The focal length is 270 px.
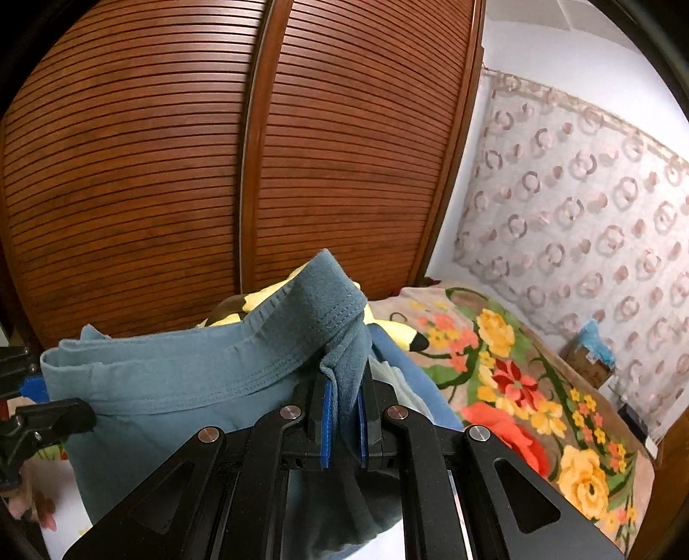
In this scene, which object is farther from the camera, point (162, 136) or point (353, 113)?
point (353, 113)

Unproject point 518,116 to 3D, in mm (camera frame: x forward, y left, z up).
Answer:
(1144, -1137, 1161)

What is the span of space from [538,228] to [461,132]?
87.7 centimetres

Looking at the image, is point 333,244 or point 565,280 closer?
point 333,244

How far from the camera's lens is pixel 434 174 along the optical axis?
0.868m

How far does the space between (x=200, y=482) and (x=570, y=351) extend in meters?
1.754

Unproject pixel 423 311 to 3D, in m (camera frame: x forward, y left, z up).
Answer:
(0.825, -0.266, -0.037)

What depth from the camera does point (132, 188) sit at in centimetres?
42.1

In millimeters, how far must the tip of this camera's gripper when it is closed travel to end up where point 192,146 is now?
575

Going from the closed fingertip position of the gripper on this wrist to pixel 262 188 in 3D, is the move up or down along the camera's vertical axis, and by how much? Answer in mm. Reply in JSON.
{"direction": "up", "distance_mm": 296}

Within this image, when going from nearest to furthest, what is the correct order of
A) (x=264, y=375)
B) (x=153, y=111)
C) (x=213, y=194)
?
(x=264, y=375) → (x=153, y=111) → (x=213, y=194)

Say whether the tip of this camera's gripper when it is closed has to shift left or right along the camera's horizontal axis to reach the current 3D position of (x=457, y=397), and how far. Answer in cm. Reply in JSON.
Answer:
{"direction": "right", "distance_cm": 28.3}

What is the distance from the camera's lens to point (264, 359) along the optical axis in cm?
13.9

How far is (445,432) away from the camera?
0.075 metres

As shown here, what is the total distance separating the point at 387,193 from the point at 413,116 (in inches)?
10.55

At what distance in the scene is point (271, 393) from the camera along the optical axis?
0.131 meters

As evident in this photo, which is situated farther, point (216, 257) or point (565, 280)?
point (565, 280)

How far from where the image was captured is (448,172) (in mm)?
901

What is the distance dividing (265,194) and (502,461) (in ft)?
2.152

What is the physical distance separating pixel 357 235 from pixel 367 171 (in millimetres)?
207

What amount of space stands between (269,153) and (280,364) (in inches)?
22.02

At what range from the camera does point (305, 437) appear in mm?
74

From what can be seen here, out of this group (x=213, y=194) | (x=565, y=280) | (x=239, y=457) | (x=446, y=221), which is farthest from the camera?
(x=446, y=221)

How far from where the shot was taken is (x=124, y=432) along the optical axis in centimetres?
10.0

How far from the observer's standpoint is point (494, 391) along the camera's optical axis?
610 mm

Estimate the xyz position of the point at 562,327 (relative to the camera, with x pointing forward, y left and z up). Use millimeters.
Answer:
(1205, -1324, -162)

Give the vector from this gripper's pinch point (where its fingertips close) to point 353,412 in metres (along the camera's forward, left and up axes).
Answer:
(-0.035, -0.004, -0.005)
